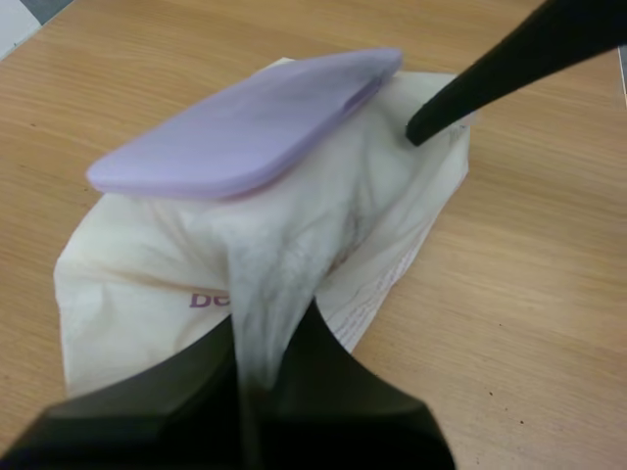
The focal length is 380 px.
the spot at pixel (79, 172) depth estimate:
22cm
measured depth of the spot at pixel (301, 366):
7cm
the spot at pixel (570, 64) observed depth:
8cm
